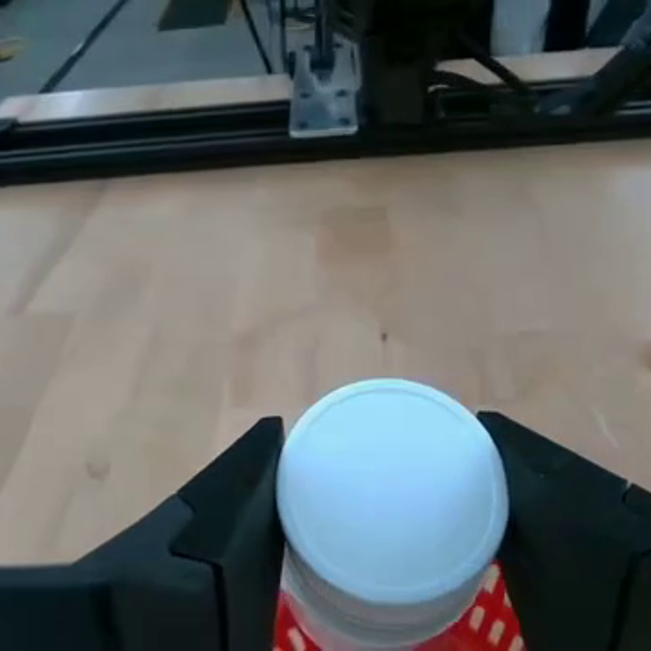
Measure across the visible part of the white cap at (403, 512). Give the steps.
Actual span ≈ 3.4 cm
Edge pixels: (279, 512), (507, 512)
Span in pixels = 507 − 279 = 228 px
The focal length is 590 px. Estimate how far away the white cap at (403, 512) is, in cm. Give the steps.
Distance from the camera = focal length × actual span ÷ span in pixels = 590 × 3.4 ÷ 228 = 8.8 cm
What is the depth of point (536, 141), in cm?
41.9
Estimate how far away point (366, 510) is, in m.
0.084
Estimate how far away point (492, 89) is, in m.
0.435
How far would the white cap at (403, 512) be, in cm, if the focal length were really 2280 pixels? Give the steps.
Distance from the camera = focal length × actual span ÷ span in pixels = 2280 × 3.4 ÷ 228 = 34.0 cm
